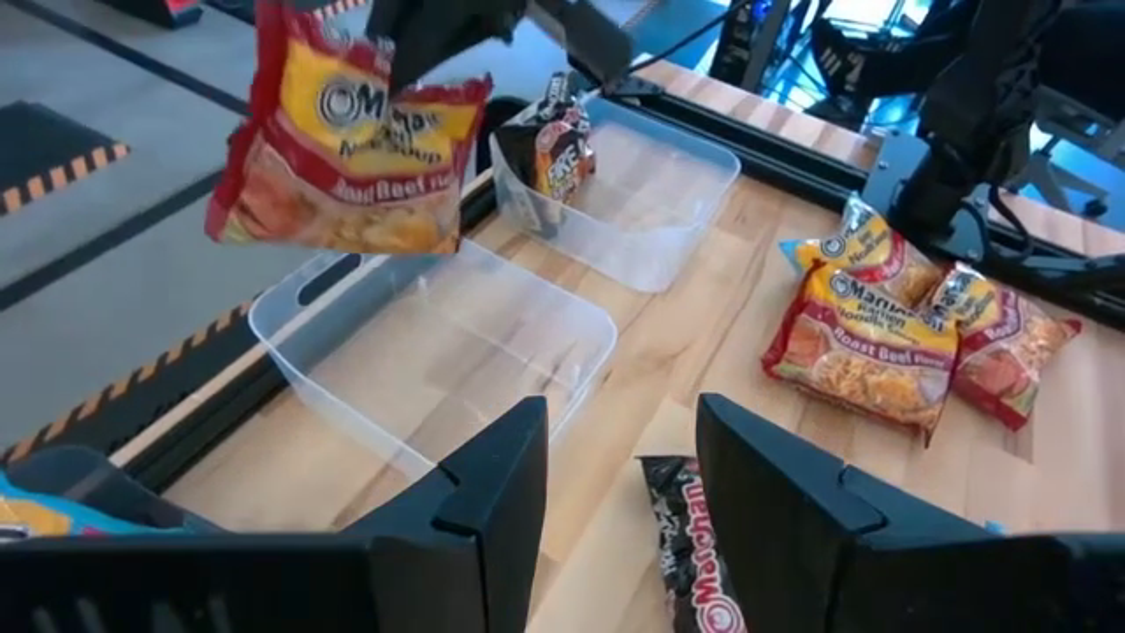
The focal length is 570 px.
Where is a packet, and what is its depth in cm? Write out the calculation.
Pixel: (345, 160)
Edges: (246, 121), (460, 171)
Apparent size = √((460 - 246)² + (171 - 121)²) = 220 px
Real size ≈ 10.7 cm
Distance from the camera = focal length × real size / apparent size = 570 × 10.7 / 220 = 27.7 cm
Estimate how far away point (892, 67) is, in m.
2.118
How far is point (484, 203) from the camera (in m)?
0.541
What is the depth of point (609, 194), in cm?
59.3
